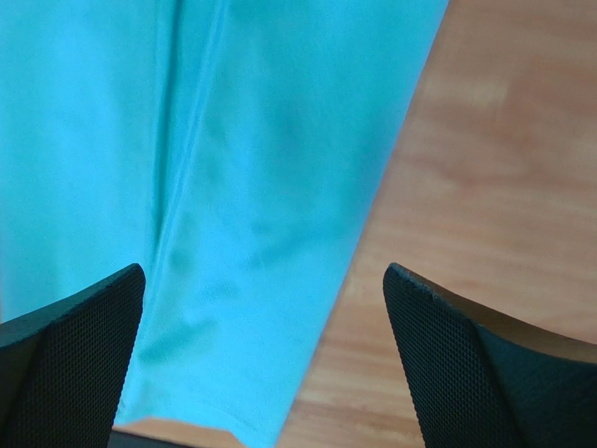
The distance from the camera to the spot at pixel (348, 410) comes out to 28.8 cm.
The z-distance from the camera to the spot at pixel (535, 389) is 6.9 cm.
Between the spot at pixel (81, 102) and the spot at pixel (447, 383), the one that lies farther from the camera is the spot at pixel (81, 102).
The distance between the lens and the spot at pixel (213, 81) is 20.3 cm.
